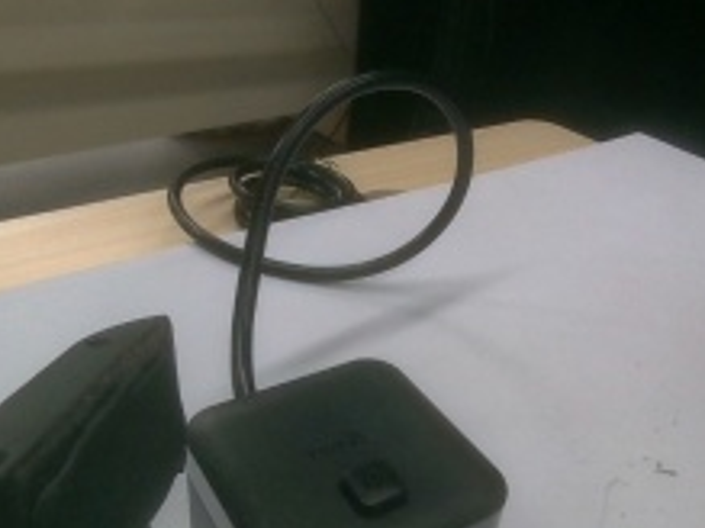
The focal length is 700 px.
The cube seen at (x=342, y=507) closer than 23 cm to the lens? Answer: Yes
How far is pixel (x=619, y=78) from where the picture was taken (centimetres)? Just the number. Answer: 103.1
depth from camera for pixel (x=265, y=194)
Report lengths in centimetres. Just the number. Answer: 24.2
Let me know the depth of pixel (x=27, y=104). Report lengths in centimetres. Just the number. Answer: 138.9
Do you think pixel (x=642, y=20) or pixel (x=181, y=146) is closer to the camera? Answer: pixel (x=642, y=20)
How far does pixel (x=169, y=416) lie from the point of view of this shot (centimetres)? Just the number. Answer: 9.3
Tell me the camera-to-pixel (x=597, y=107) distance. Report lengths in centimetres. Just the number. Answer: 108.8
